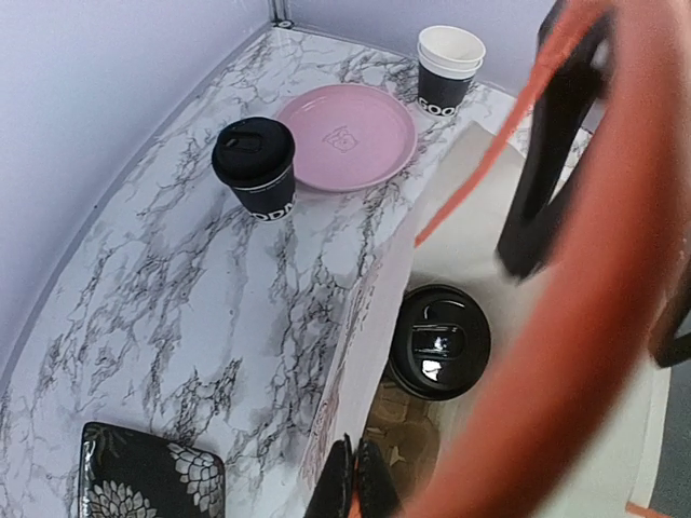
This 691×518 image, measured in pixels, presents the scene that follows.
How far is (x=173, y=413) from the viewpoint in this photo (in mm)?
358

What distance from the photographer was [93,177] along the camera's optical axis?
1.497 ft

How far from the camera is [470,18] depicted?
0.514 metres

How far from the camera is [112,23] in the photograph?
1.154 ft

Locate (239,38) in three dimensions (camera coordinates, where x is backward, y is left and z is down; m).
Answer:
(-0.598, 0.223, -0.449)

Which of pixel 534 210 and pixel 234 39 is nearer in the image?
pixel 534 210

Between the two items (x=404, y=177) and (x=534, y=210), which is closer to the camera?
(x=534, y=210)

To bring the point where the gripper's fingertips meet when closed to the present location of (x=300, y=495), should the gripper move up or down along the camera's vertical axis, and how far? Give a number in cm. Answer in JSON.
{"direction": "down", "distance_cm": 18.7}

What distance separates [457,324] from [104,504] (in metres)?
0.446

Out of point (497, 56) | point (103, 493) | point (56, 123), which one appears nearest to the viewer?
point (103, 493)

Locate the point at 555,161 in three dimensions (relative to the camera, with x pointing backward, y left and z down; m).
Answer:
(-0.087, -0.056, -0.029)

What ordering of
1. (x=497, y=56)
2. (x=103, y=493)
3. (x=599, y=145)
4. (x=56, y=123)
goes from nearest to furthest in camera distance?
(x=599, y=145)
(x=103, y=493)
(x=56, y=123)
(x=497, y=56)

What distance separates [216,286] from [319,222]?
0.482ft

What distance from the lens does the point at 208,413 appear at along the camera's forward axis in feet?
1.179

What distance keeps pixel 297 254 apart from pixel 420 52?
308mm

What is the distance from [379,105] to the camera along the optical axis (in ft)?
1.652

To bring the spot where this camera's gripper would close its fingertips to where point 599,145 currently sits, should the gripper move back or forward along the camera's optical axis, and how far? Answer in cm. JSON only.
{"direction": "back", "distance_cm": 3.0}

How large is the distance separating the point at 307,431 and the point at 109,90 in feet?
1.752

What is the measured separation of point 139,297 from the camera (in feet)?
1.346

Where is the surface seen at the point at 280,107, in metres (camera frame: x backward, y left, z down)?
(-0.524, 0.112, -0.248)

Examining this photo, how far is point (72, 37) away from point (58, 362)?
43.4 cm

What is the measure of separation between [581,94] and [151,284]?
470 millimetres

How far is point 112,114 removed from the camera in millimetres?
438

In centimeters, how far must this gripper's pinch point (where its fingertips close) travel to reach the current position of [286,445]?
29.7

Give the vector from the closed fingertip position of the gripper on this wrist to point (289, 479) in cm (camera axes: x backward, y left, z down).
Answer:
(-24.1, 6.6, 17.0)

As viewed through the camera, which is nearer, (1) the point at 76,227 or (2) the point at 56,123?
(2) the point at 56,123

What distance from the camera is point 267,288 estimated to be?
0.414 m
